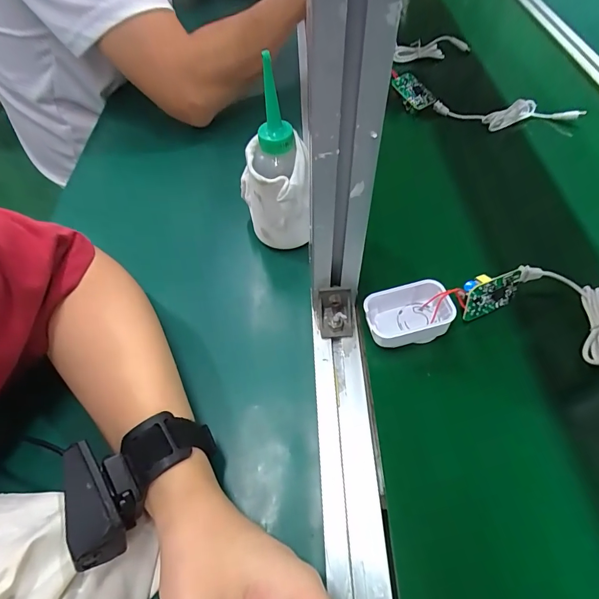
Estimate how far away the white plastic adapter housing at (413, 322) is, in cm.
33.8
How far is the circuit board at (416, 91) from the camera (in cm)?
55.5
